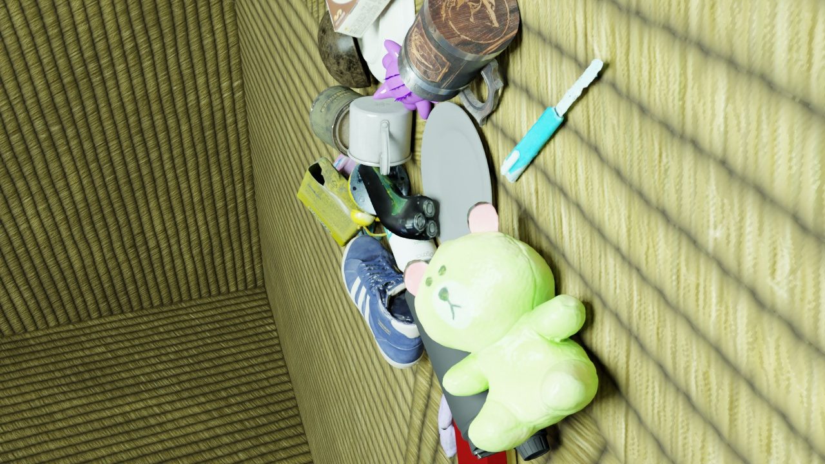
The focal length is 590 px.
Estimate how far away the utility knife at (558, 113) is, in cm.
46.9
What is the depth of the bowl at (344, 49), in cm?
84.4
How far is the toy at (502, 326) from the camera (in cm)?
50.8
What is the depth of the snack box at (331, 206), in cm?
93.6
